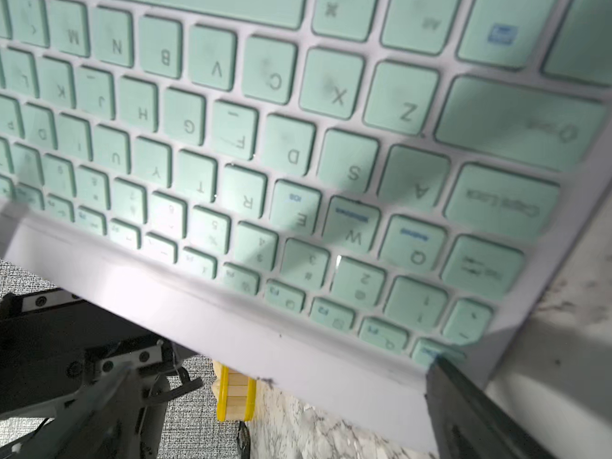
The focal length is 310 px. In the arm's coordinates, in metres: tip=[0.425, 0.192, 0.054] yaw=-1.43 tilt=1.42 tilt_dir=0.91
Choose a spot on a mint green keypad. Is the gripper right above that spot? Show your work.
Mint green keypad: pixel (502, 203)
Going straight down, the gripper lands at: (396, 380)
Gap right in the picture ≈ 0.047 m
Gap up in the picture ≈ 0.042 m
Picture right, in the arm's axes = (cos(yaw), sin(yaw)) = (cos(-1.43), sin(-1.43)) = (0.140, -0.990)
Picture up, in the arm's axes = (-sin(yaw), cos(yaw)) = (0.990, 0.140)
Move = gap right × picture right + gap up × picture up = 0.047 × (0.140, -0.990) + 0.042 × (0.990, 0.140) = (0.048, -0.041) m
Goal = tip + move = (0.425, 0.192) + (0.048, -0.041) = (0.473, 0.151) m
Distance to move = √(0.048² + (-0.041)²) = 0.063 m
Lined up (within 0.02 m)? 0.063 ≥ 0.02, so no
